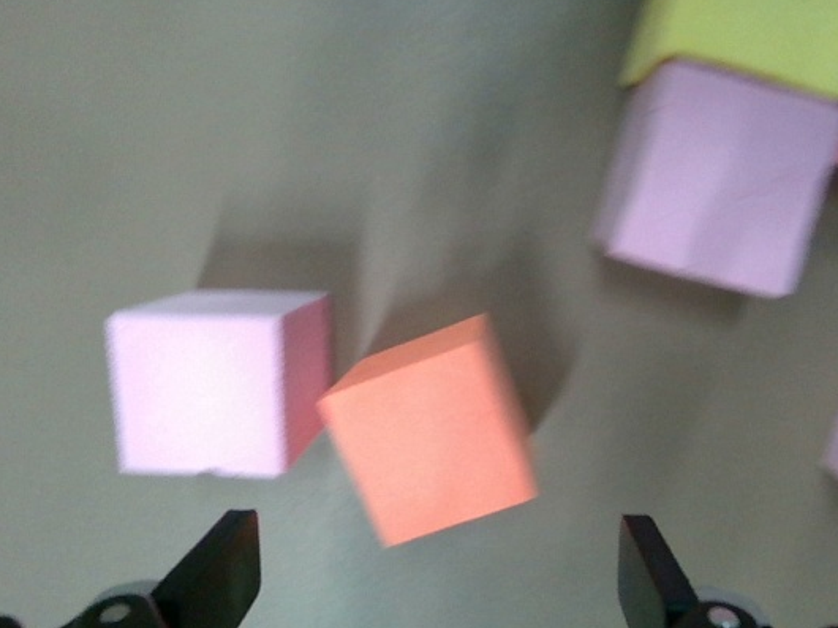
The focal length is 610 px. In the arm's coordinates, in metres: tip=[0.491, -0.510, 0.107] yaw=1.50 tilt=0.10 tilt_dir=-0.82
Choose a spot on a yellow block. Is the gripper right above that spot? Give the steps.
Yellow block: at (785, 7)
Where the gripper would land: (461, 462)
Error right in the image ~ 0.105 m
Error up in the image ~ 0.151 m
Image right, in the arm's axes = (cos(yaw), sin(yaw)) = (cos(1.50), sin(1.50)) = (0.071, 0.997)
Image up, in the arm's axes = (-sin(yaw), cos(yaw)) = (-0.997, 0.071)
Move = error right * image right + error up * image up = 0.105 * (0.071, 0.997) + 0.151 * (-0.997, 0.071) = (-0.143, 0.115) m
Target = tip + move = (0.491, -0.510) + (-0.143, 0.115) = (0.348, -0.395) m
Distance to move = sqrt((-0.143)**2 + 0.115**2) = 0.184 m
Lined up (within 0.02 m)? 0.184 >= 0.02, so no
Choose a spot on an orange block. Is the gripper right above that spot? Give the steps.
Orange block: at (427, 423)
Where the gripper would land: (461, 462)
Error right in the image ~ -0.011 m
Error up in the image ~ 0.015 m
Image right, in the arm's axes = (cos(yaw), sin(yaw)) = (cos(1.50), sin(1.50)) = (0.071, 0.997)
Image up, in the arm's axes = (-sin(yaw), cos(yaw)) = (-0.997, 0.071)
Move = error right * image right + error up * image up = -0.011 * (0.071, 0.997) + 0.015 * (-0.997, 0.071) = (-0.016, -0.010) m
Target = tip + move = (0.491, -0.510) + (-0.016, -0.010) = (0.475, -0.520) m
Distance to move = sqrt((-0.016)**2 + (-0.010)**2) = 0.019 m
Lined up (within 0.02 m)? 0.019 < 0.02, so yes
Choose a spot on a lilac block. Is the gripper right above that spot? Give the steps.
Lilac block: at (724, 157)
Where the gripper would land: (461, 462)
Error right in the image ~ 0.088 m
Error up in the image ~ 0.105 m
Image right, in the arm's axes = (cos(yaw), sin(yaw)) = (cos(1.50), sin(1.50)) = (0.071, 0.997)
Image up, in the arm's axes = (-sin(yaw), cos(yaw)) = (-0.997, 0.071)
Move = error right * image right + error up * image up = 0.088 * (0.071, 0.997) + 0.105 * (-0.997, 0.071) = (-0.098, 0.095) m
Target = tip + move = (0.491, -0.510) + (-0.098, 0.095) = (0.393, -0.415) m
Distance to move = sqrt((-0.098)**2 + 0.095**2) = 0.136 m
Lined up (within 0.02 m)? 0.136 >= 0.02, so no
